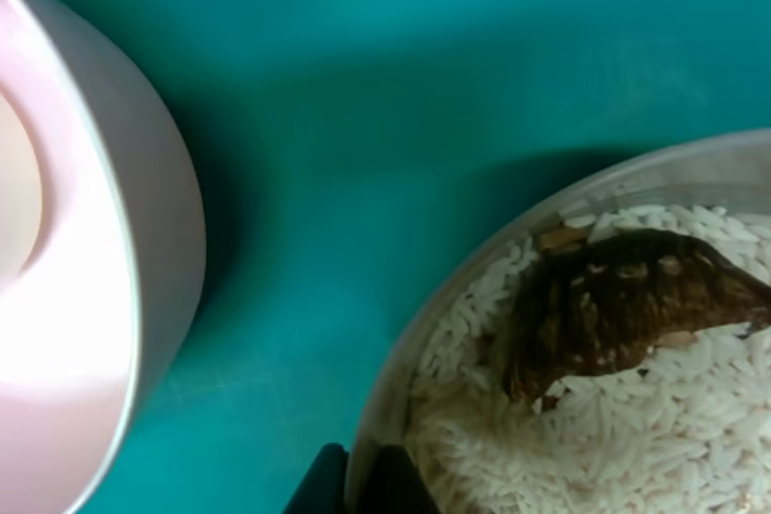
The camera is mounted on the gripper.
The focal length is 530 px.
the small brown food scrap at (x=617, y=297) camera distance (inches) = 3.6
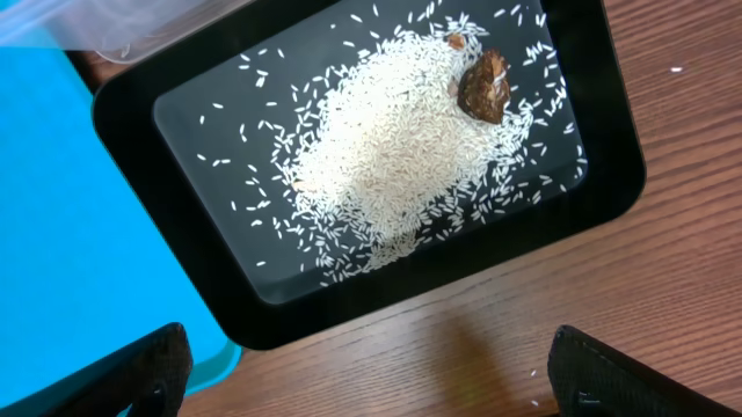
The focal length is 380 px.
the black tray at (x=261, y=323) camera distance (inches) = 10.5
